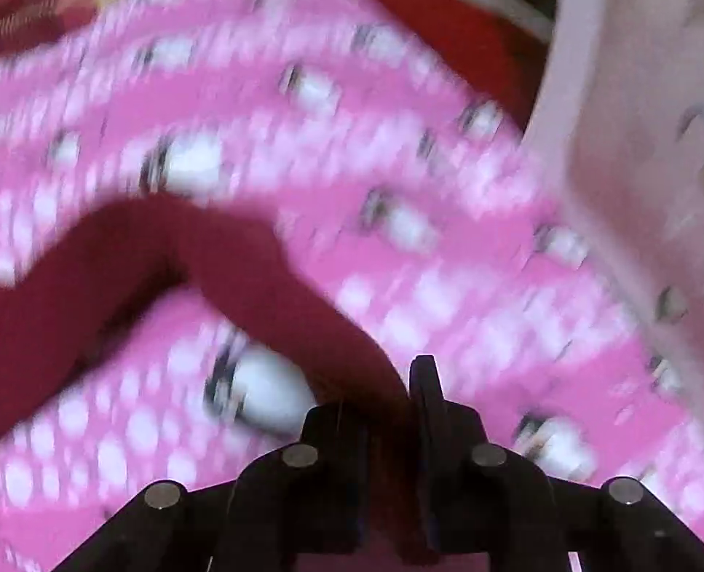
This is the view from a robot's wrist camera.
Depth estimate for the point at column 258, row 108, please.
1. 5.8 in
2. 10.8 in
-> 2
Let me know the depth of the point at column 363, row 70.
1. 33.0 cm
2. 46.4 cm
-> 1
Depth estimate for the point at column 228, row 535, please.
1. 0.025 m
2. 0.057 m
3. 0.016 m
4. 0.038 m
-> 2
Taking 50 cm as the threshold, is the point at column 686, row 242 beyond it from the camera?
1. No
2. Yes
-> 1
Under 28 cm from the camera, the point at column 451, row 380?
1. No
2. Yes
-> 2
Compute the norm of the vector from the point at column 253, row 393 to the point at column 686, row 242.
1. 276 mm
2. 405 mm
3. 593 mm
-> 1
